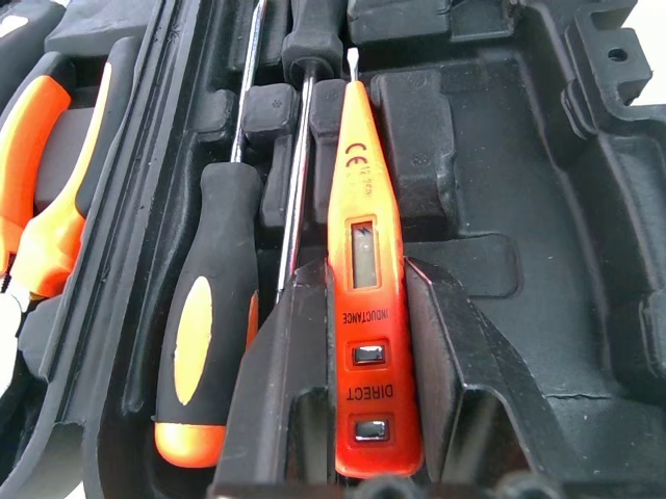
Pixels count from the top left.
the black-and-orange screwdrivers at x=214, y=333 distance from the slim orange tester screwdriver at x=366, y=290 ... 4.0 centimeters.
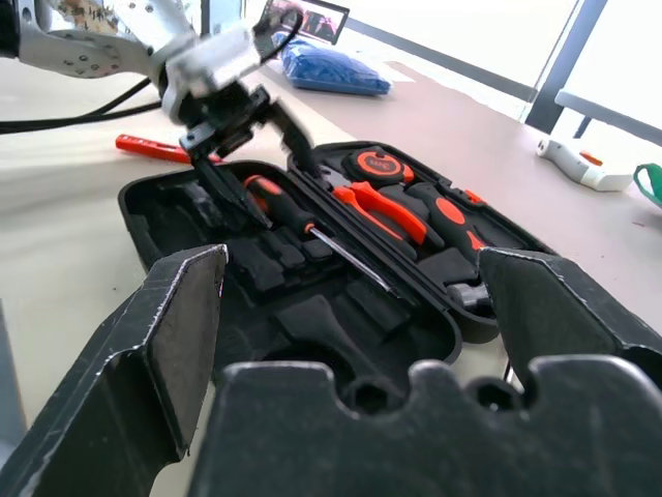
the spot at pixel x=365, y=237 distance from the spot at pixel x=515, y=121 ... 60.3 centimeters.
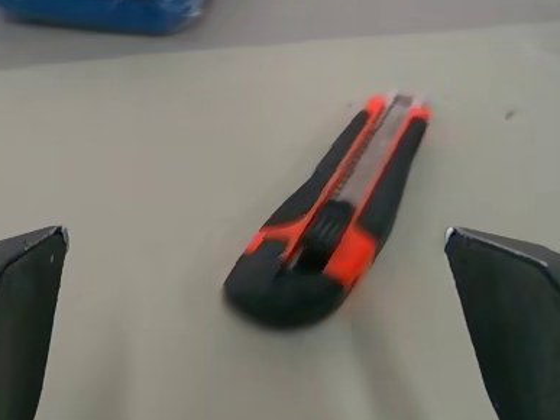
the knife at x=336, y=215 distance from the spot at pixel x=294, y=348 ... 5.0 centimeters.
